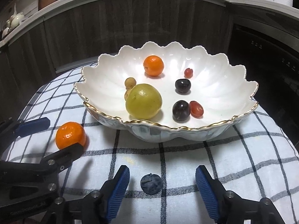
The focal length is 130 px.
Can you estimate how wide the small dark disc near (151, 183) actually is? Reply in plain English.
In reality, the small dark disc near (151, 183) is 2.2 cm wide.

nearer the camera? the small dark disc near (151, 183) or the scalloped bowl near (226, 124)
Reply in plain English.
Looking at the small dark disc near (151, 183) and the scalloped bowl near (226, 124), the camera sits closer to the scalloped bowl.

